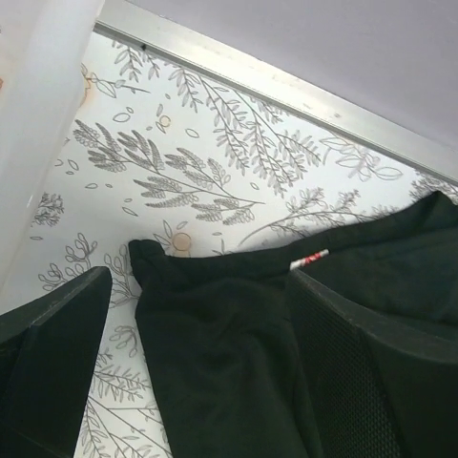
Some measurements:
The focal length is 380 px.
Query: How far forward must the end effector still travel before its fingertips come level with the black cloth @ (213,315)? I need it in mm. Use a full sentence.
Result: The approach depth from the fingertips to the black cloth @ (213,315) is about 19 millimetres.
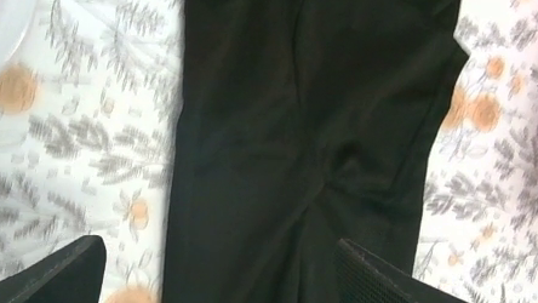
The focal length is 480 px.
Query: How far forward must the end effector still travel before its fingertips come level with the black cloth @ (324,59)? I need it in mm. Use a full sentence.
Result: The approach depth from the fingertips to the black cloth @ (324,59) is about 206 millimetres.
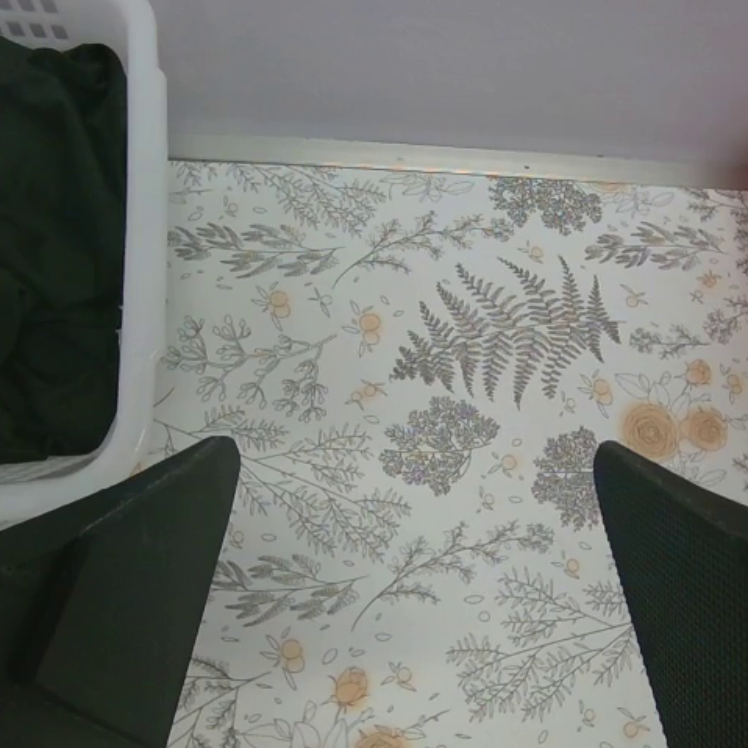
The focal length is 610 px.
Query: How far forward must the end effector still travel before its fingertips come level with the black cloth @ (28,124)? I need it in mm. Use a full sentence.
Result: The approach depth from the fingertips to the black cloth @ (28,124) is about 214 millimetres.
